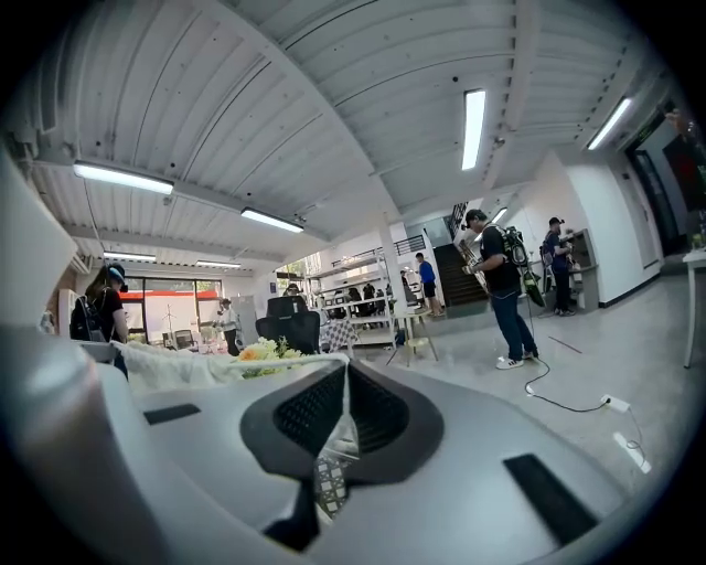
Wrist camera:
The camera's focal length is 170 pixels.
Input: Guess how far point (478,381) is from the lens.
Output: About 1.31 m.
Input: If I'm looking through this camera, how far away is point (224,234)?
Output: About 3.03 m.
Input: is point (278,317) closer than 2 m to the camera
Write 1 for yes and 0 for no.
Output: 1
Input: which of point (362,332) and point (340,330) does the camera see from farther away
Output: Point (362,332).
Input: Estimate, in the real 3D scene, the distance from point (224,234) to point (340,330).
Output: About 3.15 m.
